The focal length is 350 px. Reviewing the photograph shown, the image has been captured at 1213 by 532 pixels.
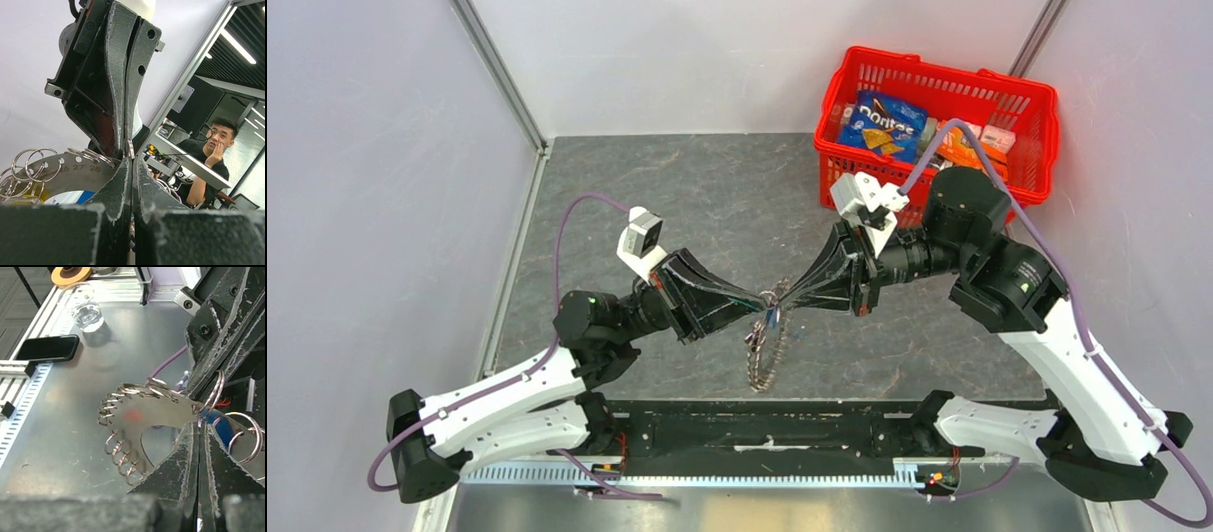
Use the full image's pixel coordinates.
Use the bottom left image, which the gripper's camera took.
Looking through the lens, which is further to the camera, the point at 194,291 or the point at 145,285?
the point at 145,285

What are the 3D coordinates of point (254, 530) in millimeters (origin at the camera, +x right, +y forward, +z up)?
(11, 31, -12)

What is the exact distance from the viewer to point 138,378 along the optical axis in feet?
2.495

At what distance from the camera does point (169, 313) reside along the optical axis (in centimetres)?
84.4

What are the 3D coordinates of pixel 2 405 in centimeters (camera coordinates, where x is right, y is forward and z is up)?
(-26.4, 80.0, -1.1)

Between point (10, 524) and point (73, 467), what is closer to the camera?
point (10, 524)

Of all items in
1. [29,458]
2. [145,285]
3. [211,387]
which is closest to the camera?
[211,387]

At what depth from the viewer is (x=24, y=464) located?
0.729 m

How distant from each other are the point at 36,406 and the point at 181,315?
38.2 centimetres

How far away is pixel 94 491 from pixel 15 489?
15.7 cm

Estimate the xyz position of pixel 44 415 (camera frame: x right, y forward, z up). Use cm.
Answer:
(-17.7, 78.5, -3.3)

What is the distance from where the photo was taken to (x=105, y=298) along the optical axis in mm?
950

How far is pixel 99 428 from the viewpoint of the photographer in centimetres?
71.8

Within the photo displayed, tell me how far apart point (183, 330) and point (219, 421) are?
26.18 inches

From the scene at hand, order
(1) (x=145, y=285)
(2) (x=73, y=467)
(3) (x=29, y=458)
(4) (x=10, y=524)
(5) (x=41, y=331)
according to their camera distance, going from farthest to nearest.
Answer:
(5) (x=41, y=331)
(1) (x=145, y=285)
(3) (x=29, y=458)
(2) (x=73, y=467)
(4) (x=10, y=524)

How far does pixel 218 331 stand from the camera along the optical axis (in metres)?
0.200

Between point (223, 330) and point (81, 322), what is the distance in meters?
0.755

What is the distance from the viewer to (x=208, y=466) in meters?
0.095

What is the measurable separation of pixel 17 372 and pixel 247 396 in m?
0.524

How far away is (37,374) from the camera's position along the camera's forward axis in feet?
2.818

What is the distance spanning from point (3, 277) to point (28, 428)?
91.42 inches

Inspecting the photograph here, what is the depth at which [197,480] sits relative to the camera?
88 mm

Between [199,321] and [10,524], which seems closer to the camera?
[10,524]
